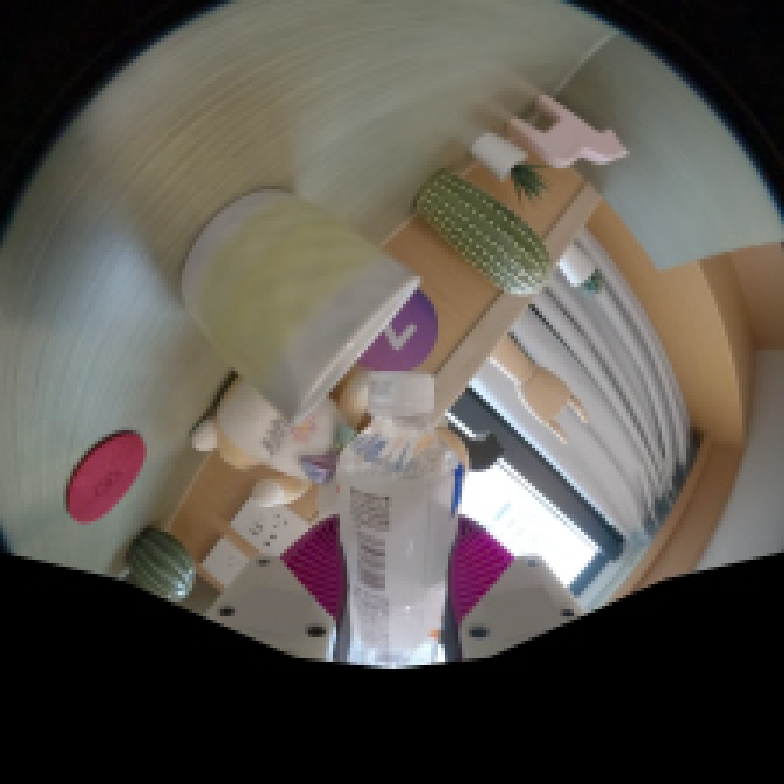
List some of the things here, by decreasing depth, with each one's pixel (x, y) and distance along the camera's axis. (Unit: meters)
white curtain: [631, 460]; 0.792 m
wooden hand model: [544, 393]; 0.494 m
purple round coaster: [407, 341]; 0.369 m
white power socket: [271, 530]; 0.354 m
white power socket: [225, 558]; 0.352 m
green cactus: [488, 232]; 0.286 m
pale yellow cup: [285, 292]; 0.097 m

